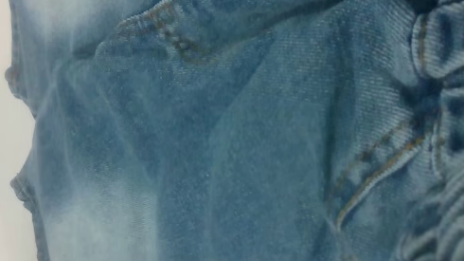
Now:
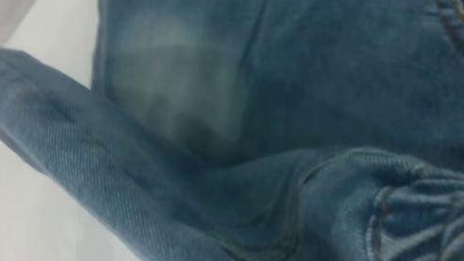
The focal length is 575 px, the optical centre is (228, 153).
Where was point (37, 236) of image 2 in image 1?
out of view
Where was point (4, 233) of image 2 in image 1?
out of view
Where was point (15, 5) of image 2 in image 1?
out of view
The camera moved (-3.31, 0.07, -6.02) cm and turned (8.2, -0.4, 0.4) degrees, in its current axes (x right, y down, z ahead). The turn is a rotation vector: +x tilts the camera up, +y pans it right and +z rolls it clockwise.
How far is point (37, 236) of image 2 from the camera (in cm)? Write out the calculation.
In image 1: out of view, so can't triangulate
Estimated depth ≈ 72.9 cm
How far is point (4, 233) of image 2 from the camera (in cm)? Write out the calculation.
In image 1: out of view, so can't triangulate
Estimated depth ≈ 84.6 cm
